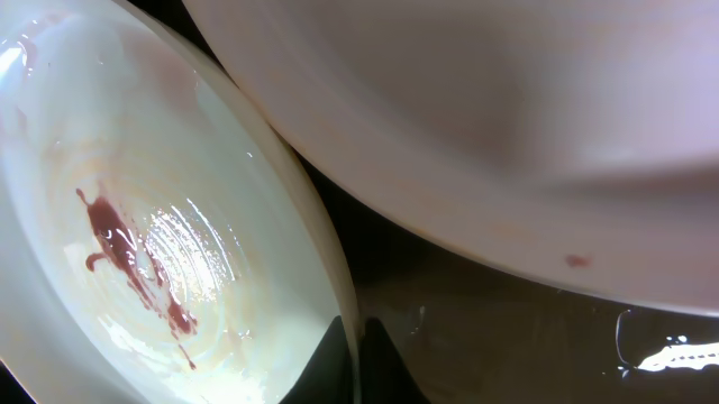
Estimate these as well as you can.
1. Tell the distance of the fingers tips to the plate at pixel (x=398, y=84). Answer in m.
Approximately 0.063 m
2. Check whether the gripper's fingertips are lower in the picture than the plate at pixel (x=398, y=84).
Yes
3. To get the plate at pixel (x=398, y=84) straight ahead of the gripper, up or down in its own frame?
Up
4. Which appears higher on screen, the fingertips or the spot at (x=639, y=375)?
The fingertips
